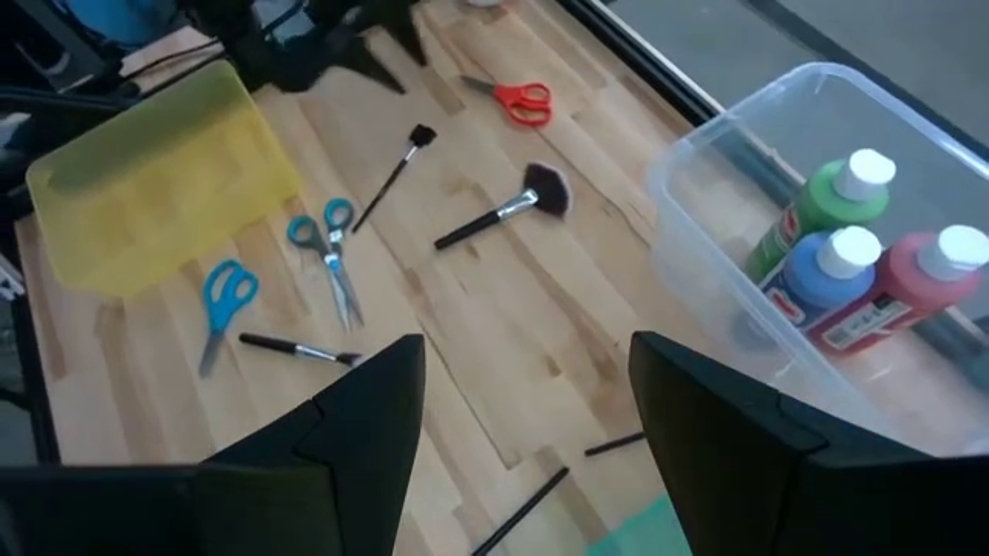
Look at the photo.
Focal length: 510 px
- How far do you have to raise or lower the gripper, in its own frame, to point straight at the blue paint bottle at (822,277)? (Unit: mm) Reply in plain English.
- Shift 56 mm down.
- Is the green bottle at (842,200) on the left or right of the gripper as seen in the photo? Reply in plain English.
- Right, I think.
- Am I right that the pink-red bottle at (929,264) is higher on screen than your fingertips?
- Yes.
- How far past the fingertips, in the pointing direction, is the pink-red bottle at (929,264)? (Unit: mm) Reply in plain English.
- About 191 mm along the axis.
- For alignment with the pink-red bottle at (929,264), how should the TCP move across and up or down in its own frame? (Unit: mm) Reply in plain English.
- It's 257 mm right and 44 mm down.
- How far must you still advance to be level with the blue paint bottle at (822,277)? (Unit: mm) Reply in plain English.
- 201 mm forward.
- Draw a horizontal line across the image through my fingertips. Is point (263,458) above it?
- No.
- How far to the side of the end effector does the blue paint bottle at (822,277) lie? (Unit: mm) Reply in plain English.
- Around 200 mm right.
